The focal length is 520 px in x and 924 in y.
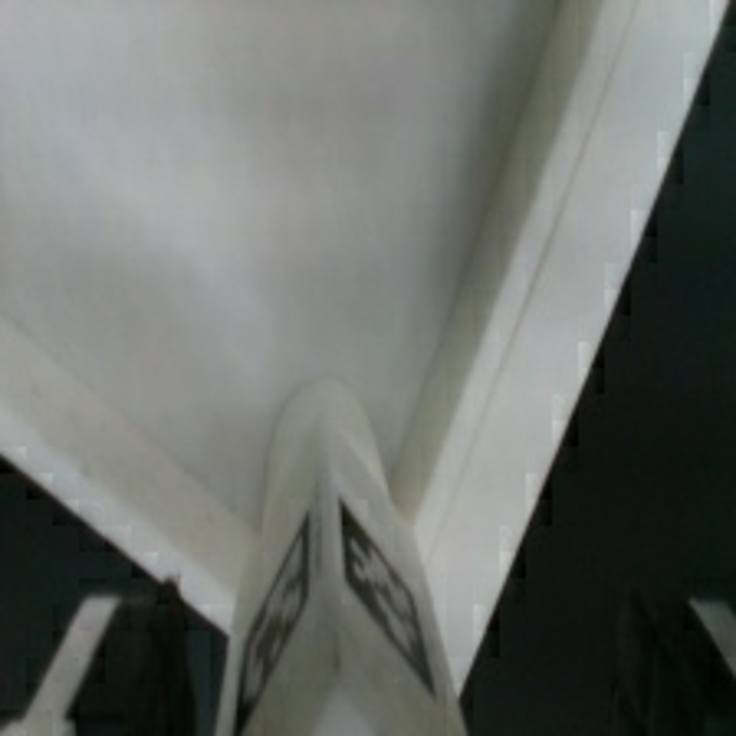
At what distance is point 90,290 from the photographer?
144 millimetres

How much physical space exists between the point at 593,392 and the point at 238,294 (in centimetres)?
11.3

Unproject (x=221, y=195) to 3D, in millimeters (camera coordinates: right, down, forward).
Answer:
(-42, -26, 145)

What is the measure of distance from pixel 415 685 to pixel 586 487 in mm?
110

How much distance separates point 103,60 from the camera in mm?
136

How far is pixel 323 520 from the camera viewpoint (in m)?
0.095

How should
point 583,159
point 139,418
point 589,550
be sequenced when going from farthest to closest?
1. point 589,550
2. point 139,418
3. point 583,159

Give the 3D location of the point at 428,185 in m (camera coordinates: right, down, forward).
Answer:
(0.016, -0.029, 0.151)

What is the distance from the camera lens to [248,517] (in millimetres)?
159

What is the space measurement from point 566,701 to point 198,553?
13.1 centimetres

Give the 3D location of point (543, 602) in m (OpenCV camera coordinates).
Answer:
(0.058, 0.046, 0.178)

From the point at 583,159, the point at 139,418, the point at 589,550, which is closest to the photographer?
the point at 583,159

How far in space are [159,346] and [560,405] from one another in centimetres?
11.1

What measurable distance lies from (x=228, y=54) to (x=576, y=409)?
122 mm

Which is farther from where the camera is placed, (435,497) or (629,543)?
(629,543)

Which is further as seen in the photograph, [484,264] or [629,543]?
[629,543]

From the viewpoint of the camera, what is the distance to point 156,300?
0.147m

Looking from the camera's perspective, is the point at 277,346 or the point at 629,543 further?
the point at 629,543

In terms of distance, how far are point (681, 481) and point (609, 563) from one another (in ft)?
0.095

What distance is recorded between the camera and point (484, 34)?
14.7 cm

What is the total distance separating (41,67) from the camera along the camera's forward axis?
135mm

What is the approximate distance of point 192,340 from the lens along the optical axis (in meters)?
0.150

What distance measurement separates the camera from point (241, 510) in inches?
6.26
